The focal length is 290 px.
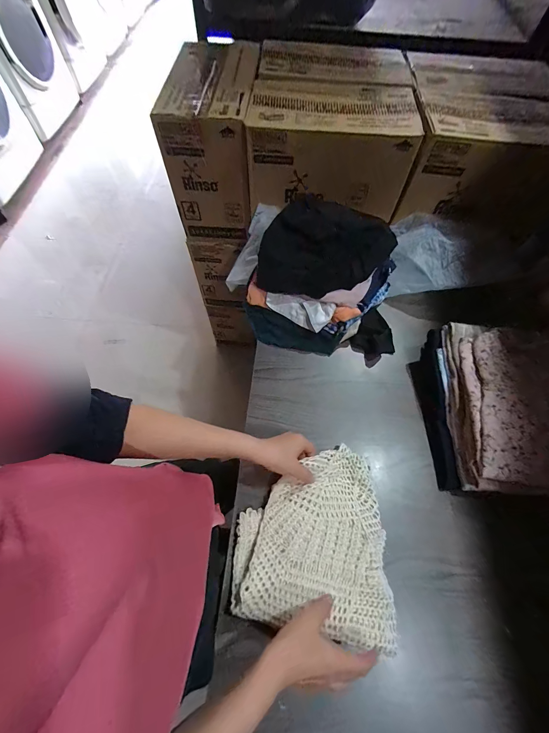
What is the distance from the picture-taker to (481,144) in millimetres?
650

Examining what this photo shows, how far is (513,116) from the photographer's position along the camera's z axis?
0.702 metres

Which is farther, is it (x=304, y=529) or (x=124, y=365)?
(x=124, y=365)

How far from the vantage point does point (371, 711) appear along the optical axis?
0.436 metres

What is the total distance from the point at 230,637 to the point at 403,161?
1.012m

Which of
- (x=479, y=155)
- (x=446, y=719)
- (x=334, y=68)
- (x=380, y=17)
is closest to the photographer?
(x=446, y=719)

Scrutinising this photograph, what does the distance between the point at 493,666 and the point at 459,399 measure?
1.395 feet

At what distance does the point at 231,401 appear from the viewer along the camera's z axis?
1.806m

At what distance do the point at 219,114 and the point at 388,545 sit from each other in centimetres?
96.8

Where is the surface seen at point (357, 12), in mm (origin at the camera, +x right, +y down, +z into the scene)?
(258, -1098, 908)

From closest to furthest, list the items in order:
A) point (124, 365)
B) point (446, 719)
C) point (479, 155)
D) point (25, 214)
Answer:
point (446, 719)
point (479, 155)
point (124, 365)
point (25, 214)

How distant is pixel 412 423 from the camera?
0.635 meters

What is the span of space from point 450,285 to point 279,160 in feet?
1.682

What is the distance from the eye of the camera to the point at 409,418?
2.101ft

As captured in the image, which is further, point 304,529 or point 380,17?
point 380,17

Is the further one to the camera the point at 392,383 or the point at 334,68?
the point at 334,68

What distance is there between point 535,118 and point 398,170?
36.0 centimetres

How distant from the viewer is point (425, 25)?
949mm

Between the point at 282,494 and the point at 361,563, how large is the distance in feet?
0.546

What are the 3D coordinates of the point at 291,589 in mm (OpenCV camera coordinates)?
(27, 351, 460)

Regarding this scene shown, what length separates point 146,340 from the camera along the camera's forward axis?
168.6 centimetres

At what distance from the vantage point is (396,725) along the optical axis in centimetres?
43.0

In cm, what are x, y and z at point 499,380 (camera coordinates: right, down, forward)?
(42.7, 2.6, 55.6)
